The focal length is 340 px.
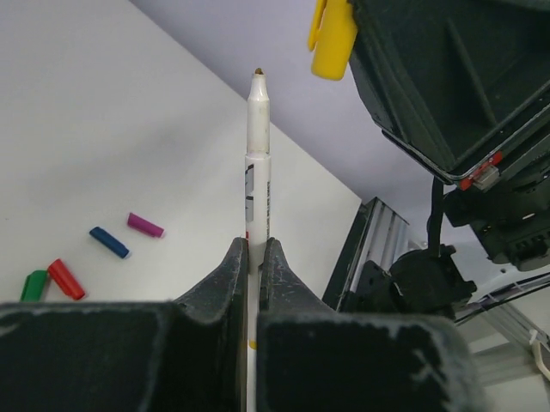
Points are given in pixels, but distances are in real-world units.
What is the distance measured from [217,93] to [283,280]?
0.588 metres

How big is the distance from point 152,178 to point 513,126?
387 millimetres

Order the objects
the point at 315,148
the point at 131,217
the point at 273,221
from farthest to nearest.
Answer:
the point at 315,148, the point at 273,221, the point at 131,217

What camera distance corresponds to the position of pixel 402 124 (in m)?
0.132

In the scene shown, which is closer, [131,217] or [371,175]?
[131,217]

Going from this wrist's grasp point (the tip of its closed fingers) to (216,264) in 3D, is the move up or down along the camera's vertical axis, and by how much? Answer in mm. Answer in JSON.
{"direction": "down", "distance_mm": 49}

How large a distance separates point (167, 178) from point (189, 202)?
4.4cm

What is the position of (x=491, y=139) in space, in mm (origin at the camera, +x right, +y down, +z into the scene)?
(85, -27, 131)

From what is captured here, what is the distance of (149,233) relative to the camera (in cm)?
37.4

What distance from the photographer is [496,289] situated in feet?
1.203

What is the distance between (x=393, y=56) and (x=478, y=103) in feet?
0.145

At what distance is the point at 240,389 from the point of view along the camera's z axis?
72 millimetres

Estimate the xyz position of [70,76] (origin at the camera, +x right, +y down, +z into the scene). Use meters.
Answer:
(-0.278, -0.180, 0.455)

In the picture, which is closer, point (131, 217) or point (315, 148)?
point (131, 217)

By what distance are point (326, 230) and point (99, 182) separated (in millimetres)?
342

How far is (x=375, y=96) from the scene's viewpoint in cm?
13.5

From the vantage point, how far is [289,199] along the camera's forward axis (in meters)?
0.553

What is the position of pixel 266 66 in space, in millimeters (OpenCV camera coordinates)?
(-14, -273, 646)

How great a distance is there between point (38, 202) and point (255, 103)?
1.037 feet

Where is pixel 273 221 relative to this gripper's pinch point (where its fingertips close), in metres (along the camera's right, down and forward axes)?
(-0.002, 0.000, 0.353)

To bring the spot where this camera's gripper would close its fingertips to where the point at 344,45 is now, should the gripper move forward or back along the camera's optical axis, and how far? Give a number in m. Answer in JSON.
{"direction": "back", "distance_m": 0.050}

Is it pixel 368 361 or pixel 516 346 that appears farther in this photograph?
pixel 516 346

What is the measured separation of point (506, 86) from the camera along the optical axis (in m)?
0.128

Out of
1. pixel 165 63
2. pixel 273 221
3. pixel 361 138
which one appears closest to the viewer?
pixel 273 221

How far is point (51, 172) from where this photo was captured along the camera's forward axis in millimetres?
359

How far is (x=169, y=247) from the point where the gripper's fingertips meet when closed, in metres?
0.263

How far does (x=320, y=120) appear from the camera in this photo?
660 mm
